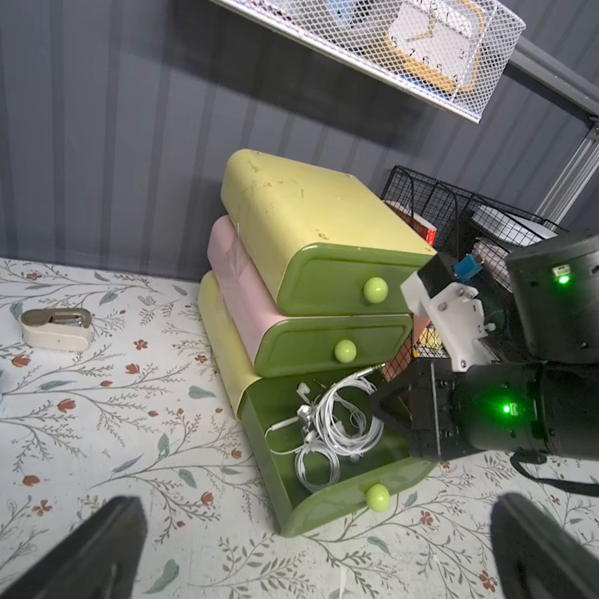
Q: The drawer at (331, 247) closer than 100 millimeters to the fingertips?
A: Nope
